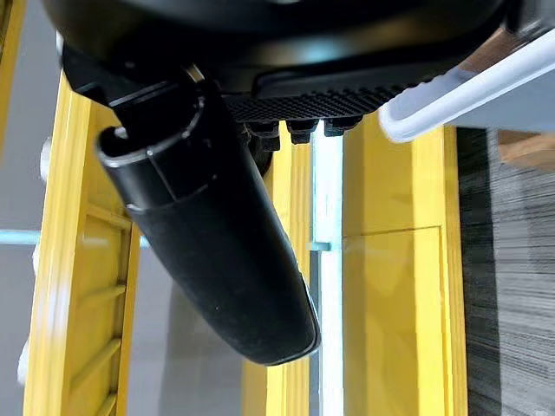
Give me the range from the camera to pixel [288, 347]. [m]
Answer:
Roughly 0.081m from the viewpoint.
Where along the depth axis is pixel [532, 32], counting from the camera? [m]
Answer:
Maybe 0.068m.
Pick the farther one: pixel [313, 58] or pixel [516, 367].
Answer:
Pixel [516, 367] is farther.
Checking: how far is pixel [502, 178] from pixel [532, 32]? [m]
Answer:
About 0.842m apart.
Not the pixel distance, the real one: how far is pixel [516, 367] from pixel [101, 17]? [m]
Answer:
Roughly 0.944m in a straight line.
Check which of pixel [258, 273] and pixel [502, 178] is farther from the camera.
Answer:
Pixel [502, 178], it's more distant.
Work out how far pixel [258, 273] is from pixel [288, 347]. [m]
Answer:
They're about 0.030m apart.
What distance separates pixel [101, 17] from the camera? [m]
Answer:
About 0.043m from the camera.
